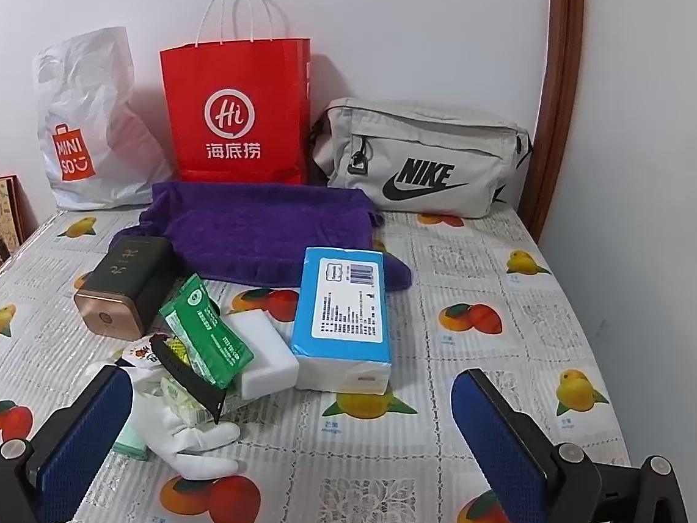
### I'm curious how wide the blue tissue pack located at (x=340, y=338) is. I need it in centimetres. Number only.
8.5

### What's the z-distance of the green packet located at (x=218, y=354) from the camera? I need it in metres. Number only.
0.302

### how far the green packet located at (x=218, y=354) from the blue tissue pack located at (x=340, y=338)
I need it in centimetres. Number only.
10.7

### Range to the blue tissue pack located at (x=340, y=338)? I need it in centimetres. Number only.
32.6

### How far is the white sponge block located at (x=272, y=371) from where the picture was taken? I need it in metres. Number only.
0.292

